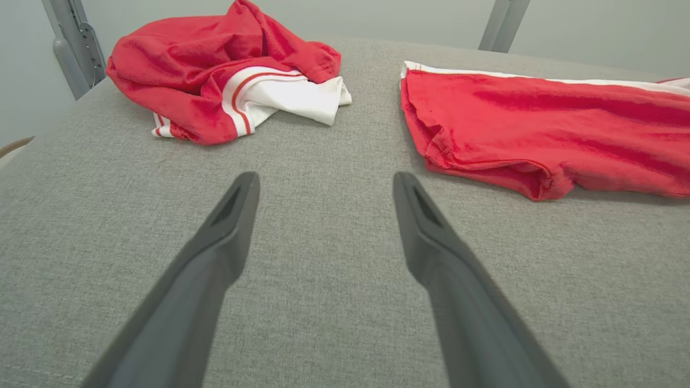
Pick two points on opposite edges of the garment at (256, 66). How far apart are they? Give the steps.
True span ≈ 23.9 cm
Edges: (119, 89), (338, 53)
Span in pixels = √((338 - 119)² + (89 - 53)²) = 222 px
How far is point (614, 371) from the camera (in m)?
0.182
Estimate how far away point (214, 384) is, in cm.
17.5
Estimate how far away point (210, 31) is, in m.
0.368
